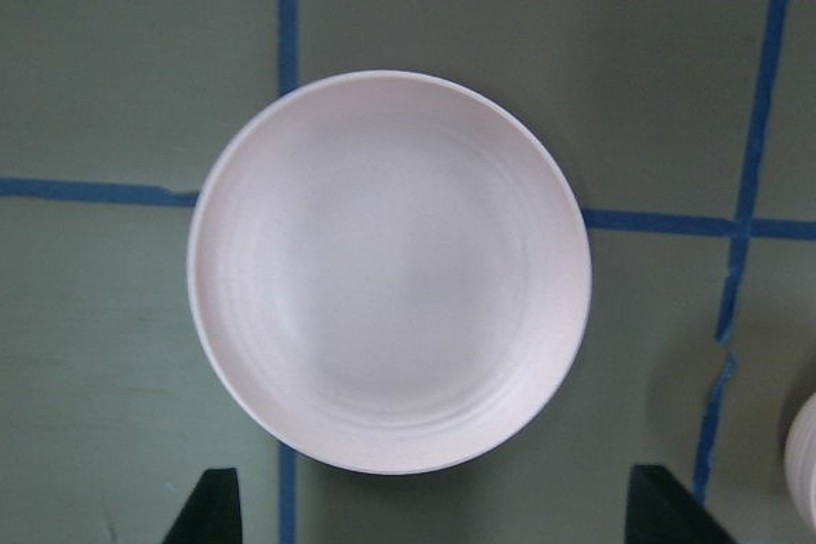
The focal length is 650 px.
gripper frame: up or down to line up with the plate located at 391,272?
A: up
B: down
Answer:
A
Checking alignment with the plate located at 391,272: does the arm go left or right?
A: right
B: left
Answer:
B
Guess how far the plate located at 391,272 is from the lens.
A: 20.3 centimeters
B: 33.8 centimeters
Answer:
B
